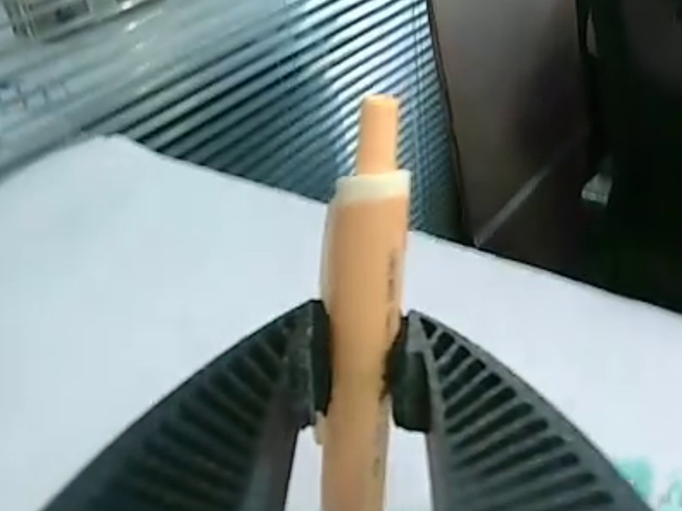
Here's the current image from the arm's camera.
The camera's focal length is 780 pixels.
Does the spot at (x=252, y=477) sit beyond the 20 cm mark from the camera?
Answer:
no
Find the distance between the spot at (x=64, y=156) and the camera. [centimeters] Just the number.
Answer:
70.9
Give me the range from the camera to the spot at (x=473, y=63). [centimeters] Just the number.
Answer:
113.8
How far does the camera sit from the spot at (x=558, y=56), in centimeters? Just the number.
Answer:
128.3
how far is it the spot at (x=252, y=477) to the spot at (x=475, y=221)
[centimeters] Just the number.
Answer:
121.8
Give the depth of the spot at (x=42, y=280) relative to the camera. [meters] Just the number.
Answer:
0.570
